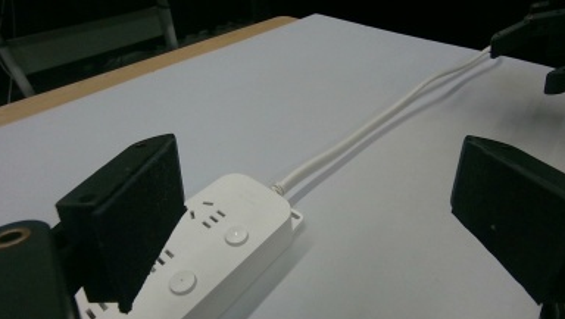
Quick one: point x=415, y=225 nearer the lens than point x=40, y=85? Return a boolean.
true
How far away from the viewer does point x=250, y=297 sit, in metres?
0.207
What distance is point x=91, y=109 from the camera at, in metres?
0.408
